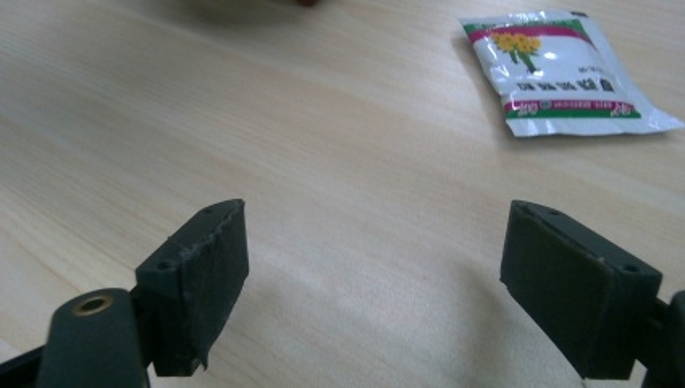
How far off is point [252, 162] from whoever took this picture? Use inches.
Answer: approx. 5.4 in
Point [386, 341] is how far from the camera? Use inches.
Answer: approx. 4.0 in
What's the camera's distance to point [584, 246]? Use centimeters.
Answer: approx. 6.7 cm
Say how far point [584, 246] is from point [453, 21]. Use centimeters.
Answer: approx. 15.4 cm
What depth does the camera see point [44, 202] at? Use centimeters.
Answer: approx. 12.7 cm
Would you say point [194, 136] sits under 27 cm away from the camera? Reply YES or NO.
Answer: YES
